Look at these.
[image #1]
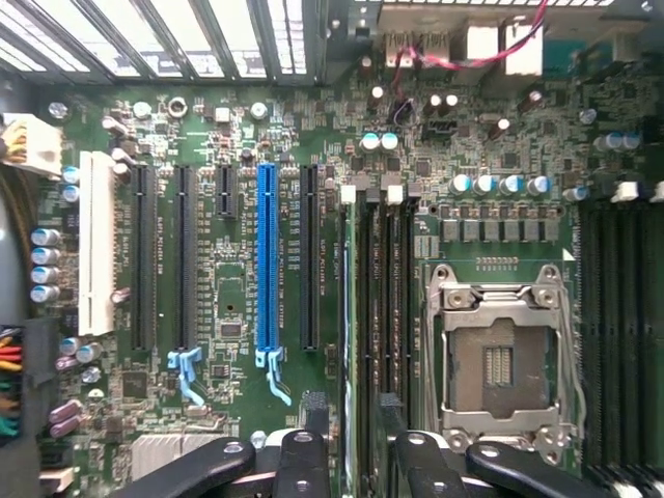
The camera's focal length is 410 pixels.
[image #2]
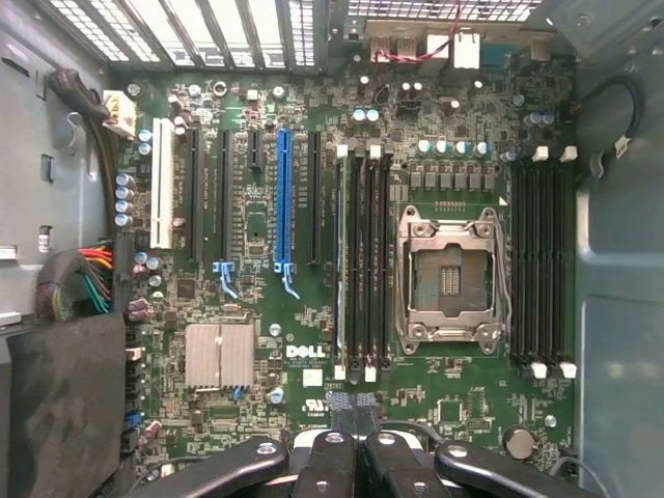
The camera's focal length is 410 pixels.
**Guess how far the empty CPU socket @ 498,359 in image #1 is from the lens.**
Somewhere near 208 mm.

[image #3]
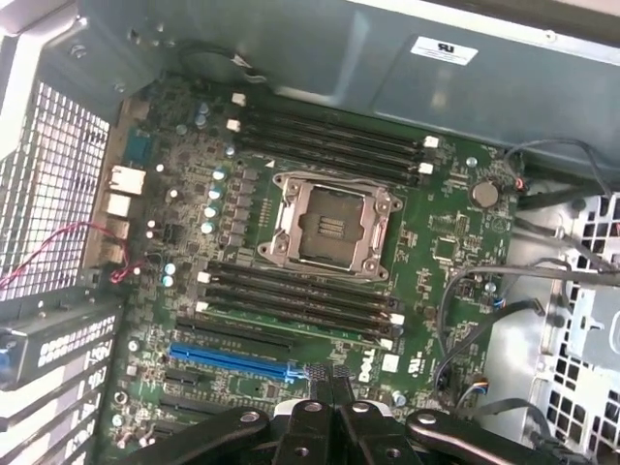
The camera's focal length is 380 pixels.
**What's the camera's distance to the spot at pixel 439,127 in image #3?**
About 297 mm from the camera.

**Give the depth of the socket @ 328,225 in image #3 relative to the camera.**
Approximately 300 mm.

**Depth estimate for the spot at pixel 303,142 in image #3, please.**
About 299 mm.

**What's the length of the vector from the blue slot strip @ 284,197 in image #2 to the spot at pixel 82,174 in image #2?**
128 mm

